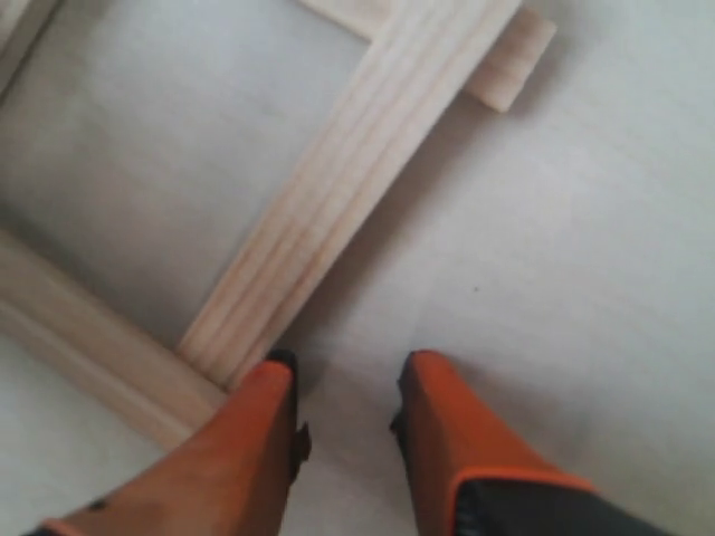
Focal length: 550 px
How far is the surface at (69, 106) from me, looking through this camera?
Approximately 4.8 in
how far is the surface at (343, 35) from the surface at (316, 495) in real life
Approximately 4.2 in
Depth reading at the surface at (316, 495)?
Approximately 5.3 in
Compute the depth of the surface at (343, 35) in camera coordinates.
Approximately 4.2 in
